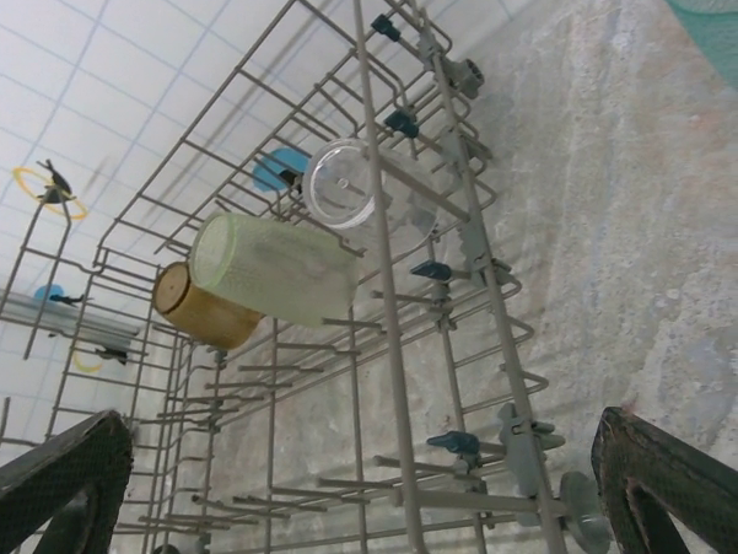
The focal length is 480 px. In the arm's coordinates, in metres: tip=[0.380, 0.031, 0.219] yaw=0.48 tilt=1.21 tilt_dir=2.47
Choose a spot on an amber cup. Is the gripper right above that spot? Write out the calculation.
Amber cup: pixel (204, 306)
Going straight down, the gripper lands at: (703, 508)
Gap right in the picture: about -0.290 m
Gap up in the picture: about 0.167 m
Picture right, in the arm's axes = (cos(yaw), sin(yaw)) = (cos(0.48), sin(0.48)) = (0.887, 0.462)
Picture up, in the arm's axes = (-sin(yaw), cos(yaw)) = (-0.462, 0.887)
Move = gap right * picture right + gap up * picture up = -0.290 * (0.887, 0.462) + 0.167 * (-0.462, 0.887) = (-0.334, 0.014) m
Target = tip + move = (0.380, 0.031) + (-0.334, 0.014) = (0.046, 0.045) m
Length of the move = sqrt((-0.334)^2 + 0.014^2) = 0.334 m
Lined up (within 0.02 m)? 0.334 >= 0.02, so no
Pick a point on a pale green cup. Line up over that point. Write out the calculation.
Pale green cup: pixel (274, 272)
Going straight down, the gripper lands at: (703, 508)
Gap right in the picture: about -0.188 m
Gap up in the picture: about 0.158 m
Picture right, in the arm's axes = (cos(yaw), sin(yaw)) = (cos(0.48), sin(0.48)) = (0.887, 0.462)
Picture up, in the arm's axes = (-sin(yaw), cos(yaw)) = (-0.462, 0.887)
Move = gap right * picture right + gap up * picture up = -0.188 * (0.887, 0.462) + 0.158 * (-0.462, 0.887) = (-0.240, 0.053) m
Target = tip + move = (0.380, 0.031) + (-0.240, 0.053) = (0.140, 0.084) m
Length of the move = sqrt((-0.240)^2 + 0.053^2) = 0.246 m
Already lined up (within 0.02 m)? 0.246 >= 0.02, so no
